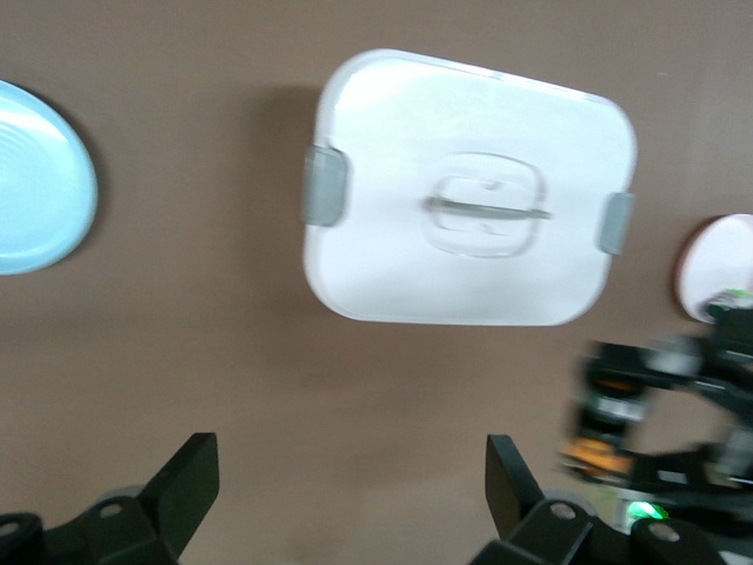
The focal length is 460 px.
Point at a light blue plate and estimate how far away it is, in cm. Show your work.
Pixel: (48, 181)
Edge pixels: (48, 106), (48, 265)
Apparent size = 265 − 106 = 159 px
Physical size ≈ 15.4 cm
Distance from the camera = focal length × physical size ÷ apparent size = 460 × 15.4 ÷ 159 = 44.6 cm
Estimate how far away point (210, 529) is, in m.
0.615
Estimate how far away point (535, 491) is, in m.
0.117
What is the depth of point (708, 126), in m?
0.668
